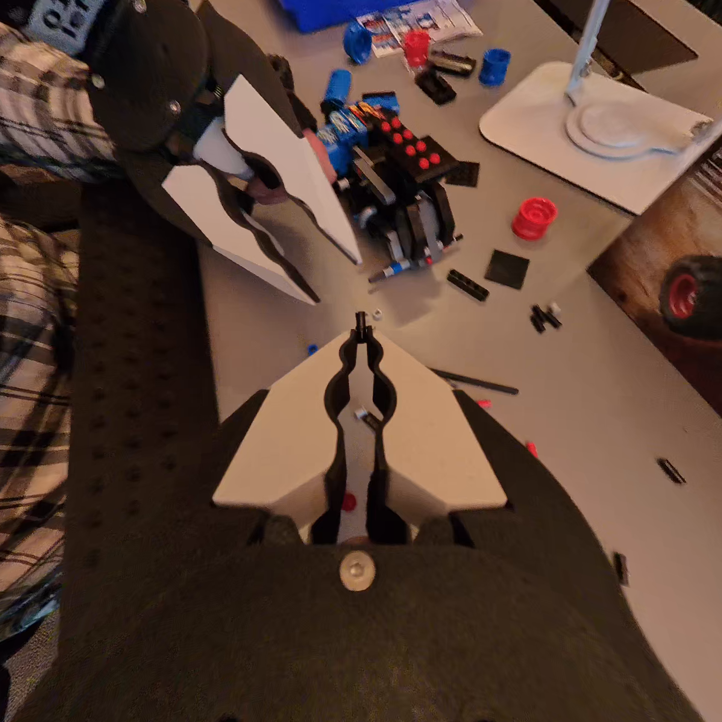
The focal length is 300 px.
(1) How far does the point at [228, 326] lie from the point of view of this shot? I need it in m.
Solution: 0.259 m or so.
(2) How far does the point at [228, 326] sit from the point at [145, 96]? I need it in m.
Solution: Somewhere around 0.149 m.
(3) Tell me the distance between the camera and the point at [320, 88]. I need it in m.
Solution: It's 0.372 m away.
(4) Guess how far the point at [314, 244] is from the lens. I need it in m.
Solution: 0.287 m, roughly.
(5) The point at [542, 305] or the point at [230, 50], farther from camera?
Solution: The point at [542, 305] is the farther one.
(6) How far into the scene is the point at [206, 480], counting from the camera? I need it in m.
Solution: 0.068 m or so.
